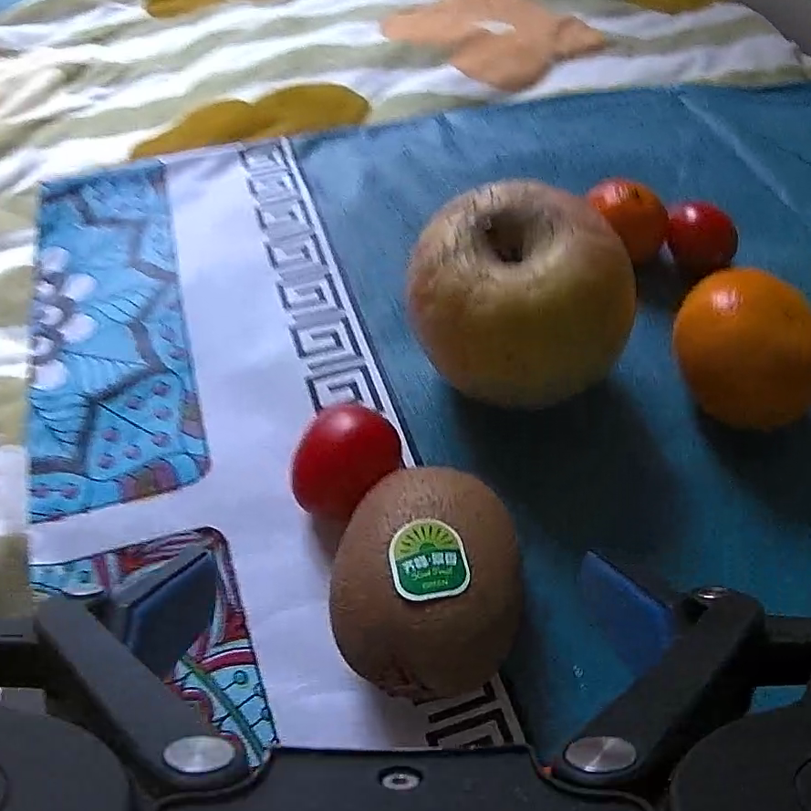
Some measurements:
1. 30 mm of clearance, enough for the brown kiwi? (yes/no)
No
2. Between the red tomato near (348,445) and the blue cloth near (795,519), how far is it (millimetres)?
151 mm
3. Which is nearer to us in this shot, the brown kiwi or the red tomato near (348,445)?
The brown kiwi
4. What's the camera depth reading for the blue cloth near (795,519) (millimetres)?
200 mm
